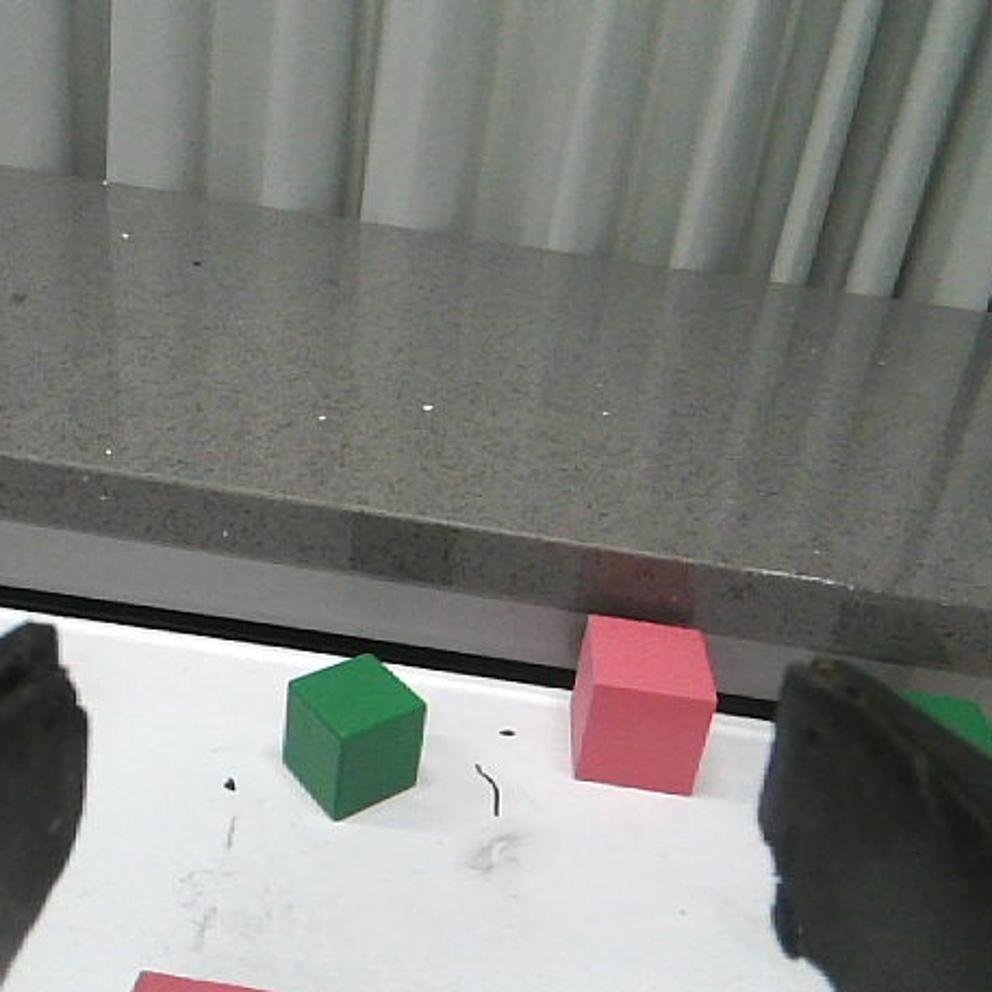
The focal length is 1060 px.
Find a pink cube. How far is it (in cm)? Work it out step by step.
Pixel: (643, 693)
Opposite edges: (631, 786), (655, 623)
Size in the image = sqrt((655 - 631)^2 + (786 - 623)^2) = 165 px
True size ≈ 8.3 cm
Distance = focal length * true size / size in the image = 1060 * 8.3 / 165 = 53.3 cm
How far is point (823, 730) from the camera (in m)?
0.095
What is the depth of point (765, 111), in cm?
108.6
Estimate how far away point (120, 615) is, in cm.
61.1
